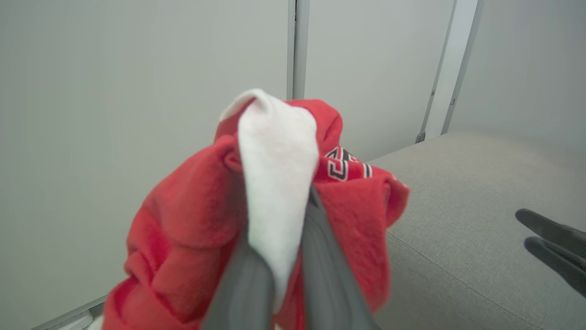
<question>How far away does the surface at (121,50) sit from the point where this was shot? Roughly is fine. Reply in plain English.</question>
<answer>45 centimeters or so.</answer>
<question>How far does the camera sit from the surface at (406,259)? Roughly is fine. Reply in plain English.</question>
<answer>It's roughly 42 centimeters from the lens.</answer>
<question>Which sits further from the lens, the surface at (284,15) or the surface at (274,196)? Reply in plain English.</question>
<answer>The surface at (284,15) is deeper.</answer>
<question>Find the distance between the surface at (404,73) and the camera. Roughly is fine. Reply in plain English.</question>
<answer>The camera is 110 centimeters from the surface at (404,73).</answer>
